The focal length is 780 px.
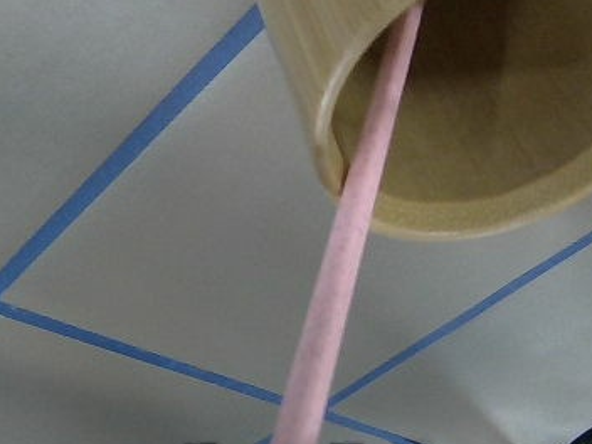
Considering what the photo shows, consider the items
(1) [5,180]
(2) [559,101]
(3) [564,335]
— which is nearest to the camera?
(2) [559,101]

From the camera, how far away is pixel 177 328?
42.1 cm

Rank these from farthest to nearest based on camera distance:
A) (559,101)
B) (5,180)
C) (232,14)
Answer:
(5,180) > (232,14) > (559,101)

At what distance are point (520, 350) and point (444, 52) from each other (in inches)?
13.26

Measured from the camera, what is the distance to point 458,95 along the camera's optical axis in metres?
0.218

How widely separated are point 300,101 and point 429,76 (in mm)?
70

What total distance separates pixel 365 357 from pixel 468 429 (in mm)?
156

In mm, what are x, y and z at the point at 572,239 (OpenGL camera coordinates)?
(149, -9, -440)

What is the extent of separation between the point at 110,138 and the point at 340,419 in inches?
11.95

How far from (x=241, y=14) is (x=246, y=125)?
0.054 metres

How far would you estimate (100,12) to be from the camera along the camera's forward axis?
0.879 feet

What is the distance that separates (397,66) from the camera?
0.610 feet

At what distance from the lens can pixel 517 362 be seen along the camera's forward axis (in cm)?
53.2

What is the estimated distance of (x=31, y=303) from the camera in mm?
378

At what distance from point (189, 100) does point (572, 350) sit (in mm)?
346

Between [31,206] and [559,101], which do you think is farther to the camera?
[31,206]

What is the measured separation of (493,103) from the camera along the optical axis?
0.695 feet

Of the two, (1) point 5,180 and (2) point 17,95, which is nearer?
(2) point 17,95

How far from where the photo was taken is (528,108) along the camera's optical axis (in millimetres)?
205

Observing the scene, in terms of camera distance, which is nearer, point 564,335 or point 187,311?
point 187,311

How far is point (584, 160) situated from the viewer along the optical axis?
0.189 metres

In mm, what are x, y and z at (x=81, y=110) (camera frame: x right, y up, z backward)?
(-83, 44, -297)

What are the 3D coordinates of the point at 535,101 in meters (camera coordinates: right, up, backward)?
(0.060, 0.030, -0.204)
